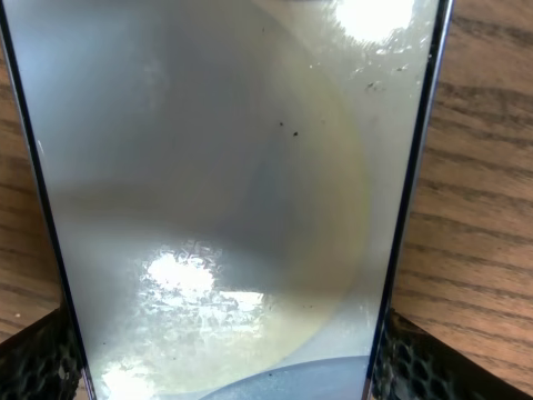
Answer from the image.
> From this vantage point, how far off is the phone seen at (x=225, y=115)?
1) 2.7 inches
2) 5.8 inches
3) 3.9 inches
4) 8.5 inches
1) 2.7 inches
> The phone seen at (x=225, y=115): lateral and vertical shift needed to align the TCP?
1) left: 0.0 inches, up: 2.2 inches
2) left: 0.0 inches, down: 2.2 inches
1) left: 0.0 inches, up: 2.2 inches
